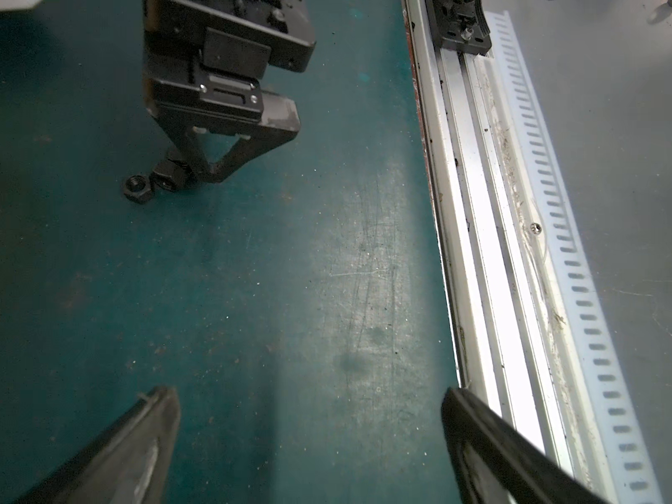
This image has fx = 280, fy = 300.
The point at (547, 20) sits 39.5 centimetres from the camera.
Relative to the camera, the point at (55, 225) sits at a depth of 16.5 centimetres.
From the viewpoint of this photo, the point at (415, 406) is 19.8 centimetres away.
Straight-line distance, the point at (136, 392) to the point at (415, 406): 17.4 centimetres.
The picture puts the point at (639, 445) at a depth of 23.6 centimetres.
Comparing the point at (558, 332) with the point at (136, 392), the object at greater depth is the point at (558, 332).
The picture puts the point at (152, 374) at a depth of 15.8 centimetres.
Between the point at (152, 374) and the point at (547, 20), the distance is 57.8 centimetres.
